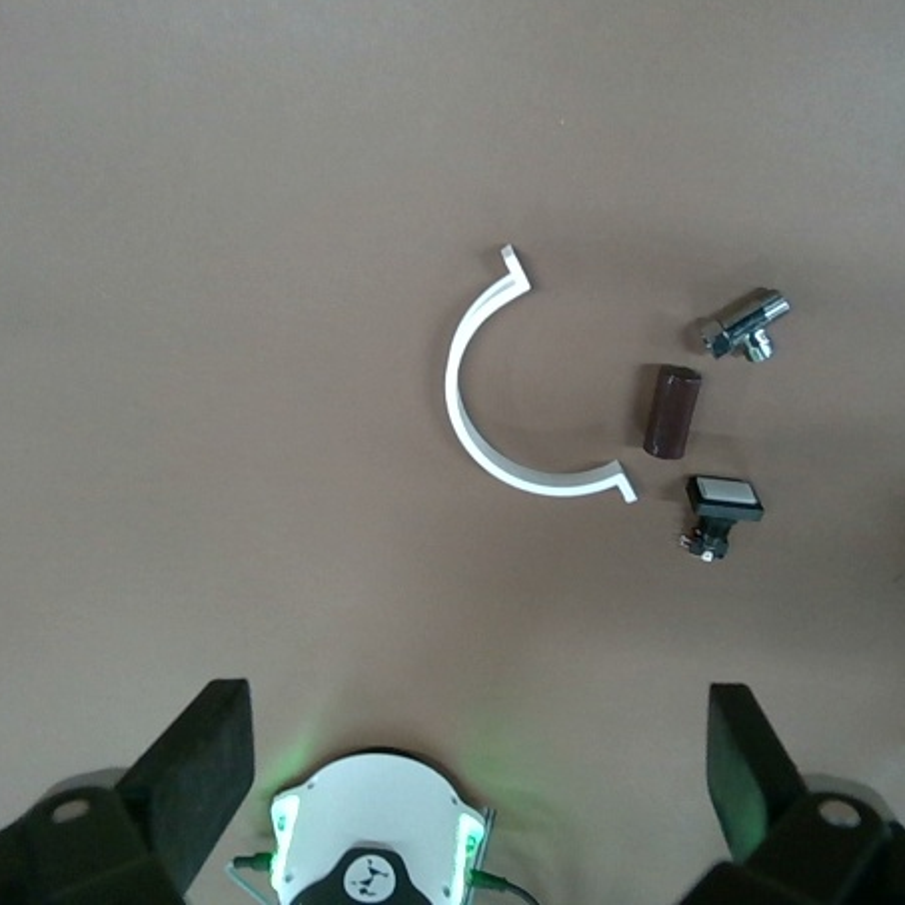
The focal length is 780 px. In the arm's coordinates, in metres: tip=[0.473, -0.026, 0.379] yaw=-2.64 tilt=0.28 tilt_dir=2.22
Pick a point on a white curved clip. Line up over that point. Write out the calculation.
White curved clip: at (608, 476)
Spot straight below the gripper: (487, 323)
Error right in the picture ≈ 0.082 m
Error up in the picture ≈ -0.110 m
Picture right, in the arm's axes = (cos(yaw), sin(yaw)) = (cos(-2.64), sin(-2.64)) = (-0.877, -0.481)
Picture up, in the arm's axes = (-sin(yaw), cos(yaw)) = (0.481, -0.877)
Move = error right × picture right + error up × picture up = 0.082 × (-0.877, -0.481) + (-0.110) × (0.481, -0.877) = (-0.125, 0.057) m
New position = tip + move = (0.473, -0.026) + (-0.125, 0.057) = (0.348, 0.031) m
Length of the move = √((-0.125)² + 0.057²) = 0.137 m
Lined up already (within 0.02 m)? 0.137 ≥ 0.02, so no
